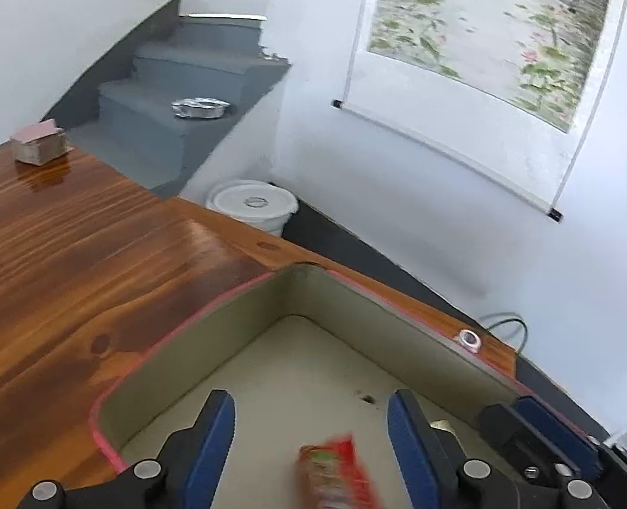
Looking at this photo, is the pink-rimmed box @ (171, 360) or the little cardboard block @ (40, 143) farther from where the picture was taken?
little cardboard block
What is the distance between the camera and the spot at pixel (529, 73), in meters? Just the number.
0.745
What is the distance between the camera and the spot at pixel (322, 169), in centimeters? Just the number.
135.6
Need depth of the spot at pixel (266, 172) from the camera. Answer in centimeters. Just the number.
153.5
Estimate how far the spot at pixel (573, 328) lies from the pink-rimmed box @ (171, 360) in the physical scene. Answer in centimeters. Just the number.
111.1
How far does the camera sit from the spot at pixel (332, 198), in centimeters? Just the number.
137.4
